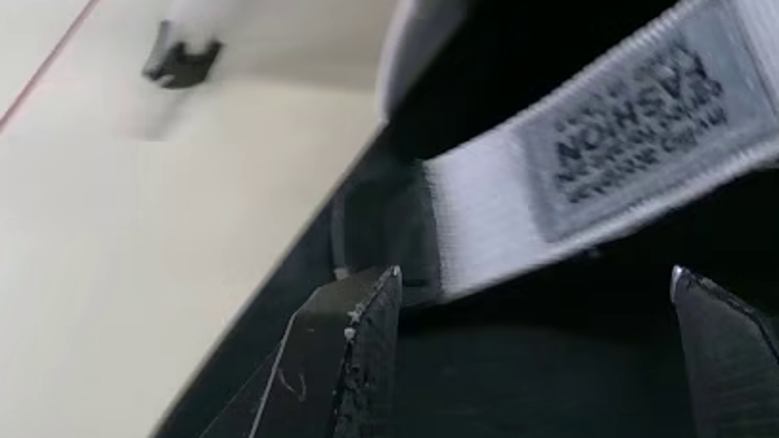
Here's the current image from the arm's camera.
Question: Judging from the image, how far is the grey label at pixel [686, 100] from the black insole at pixel [498, 368]? (in meters) No need to be exact.
Answer: Around 0.04 m

Question: What's the grey label at pixel [686, 100]'s width? (in meters) No need to be exact.
Answer: Around 0.02 m

Question: Quick one: depth of the black insole at pixel [498, 368]? (in meters) No need to be exact.
Answer: Around 0.10 m

